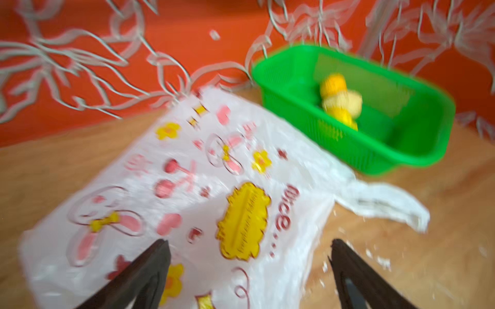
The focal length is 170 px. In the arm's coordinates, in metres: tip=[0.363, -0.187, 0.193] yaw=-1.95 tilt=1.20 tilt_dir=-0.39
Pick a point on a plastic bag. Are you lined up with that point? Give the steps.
Plastic bag: pixel (224, 183)
Spot straight below the gripper: (248, 284)
Gap right in the image ≈ -0.037 m
Gap up in the image ≈ 0.114 m
Image right, in the arm's axes = (cos(yaw), sin(yaw)) = (cos(-1.95), sin(-1.95)) = (-0.370, -0.929)
Image up, in the arm's axes = (-sin(yaw), cos(yaw)) = (0.929, -0.370)
Move = gap right × image right + gap up × image up = -0.037 × (-0.370, -0.929) + 0.114 × (0.929, -0.370) = (0.120, -0.008) m
Target = tip + move = (0.363, -0.187) + (0.120, -0.008) = (0.483, -0.195) m
Length of the move = √(0.120² + (-0.008)²) = 0.120 m
Lined up (within 0.02 m)? 0.120 ≥ 0.02, so no
